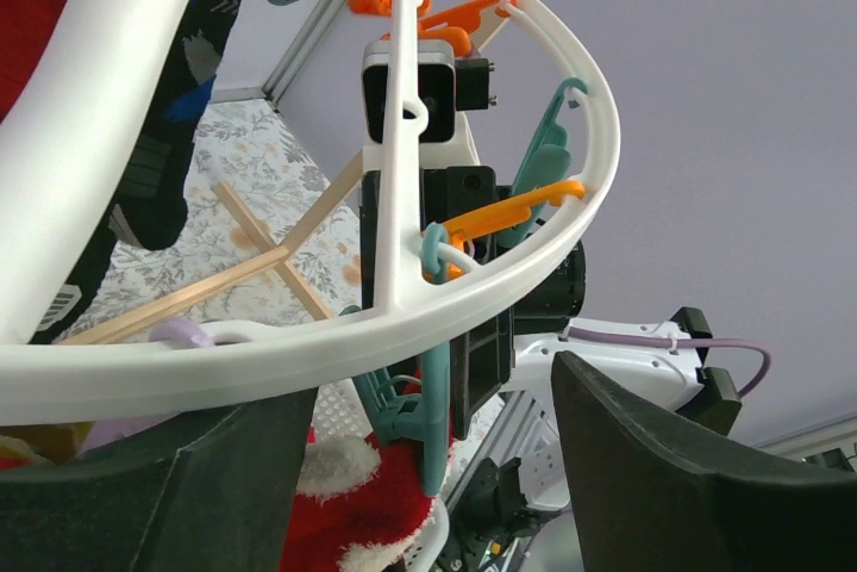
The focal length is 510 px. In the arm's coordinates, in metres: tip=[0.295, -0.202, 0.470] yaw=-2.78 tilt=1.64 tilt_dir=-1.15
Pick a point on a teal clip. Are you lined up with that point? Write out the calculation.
Teal clip: pixel (432, 411)
Spot straight below the gripper: (434, 355)
Error right in the picture: about 0.007 m
Error up in the picture: about -0.011 m
Picture right, in the arm's axes = (cos(yaw), sin(yaw)) = (cos(-2.78), sin(-2.78)) = (-0.935, -0.354)
Picture up, in the arm's axes = (-sin(yaw), cos(yaw)) = (0.354, -0.935)
Move = error right * picture right + error up * picture up = 0.007 * (-0.935, -0.354) + (-0.011) * (0.354, -0.935) = (-0.010, 0.008) m
Goal = tip + move = (0.295, -0.202) + (-0.010, 0.008) = (0.285, -0.194) m
Distance to move = sqrt((-0.010)^2 + 0.008^2) = 0.013 m
Lined up (within 0.02 m)? 0.013 < 0.02, so yes
